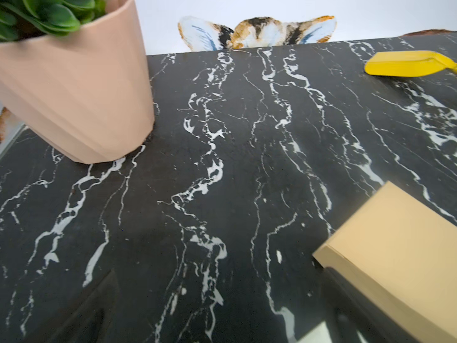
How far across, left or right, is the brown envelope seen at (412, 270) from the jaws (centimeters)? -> Right: 13.5 cm
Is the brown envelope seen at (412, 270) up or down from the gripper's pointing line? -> Down
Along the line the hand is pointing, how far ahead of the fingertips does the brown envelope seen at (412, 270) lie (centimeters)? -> Around 3.5 cm
